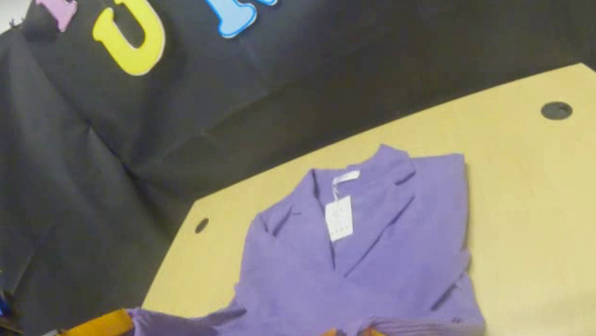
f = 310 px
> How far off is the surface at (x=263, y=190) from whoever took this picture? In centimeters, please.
That's 71.6 cm.
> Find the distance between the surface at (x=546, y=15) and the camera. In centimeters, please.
Its depth is about 35.6 cm.
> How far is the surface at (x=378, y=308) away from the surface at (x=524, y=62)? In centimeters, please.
Straight line: 56.6 cm.
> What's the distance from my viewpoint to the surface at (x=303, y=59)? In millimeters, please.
Its depth is about 597 mm.
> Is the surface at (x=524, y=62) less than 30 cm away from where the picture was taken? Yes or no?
No
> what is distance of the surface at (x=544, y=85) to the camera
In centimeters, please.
Somewhere near 43.2 cm.
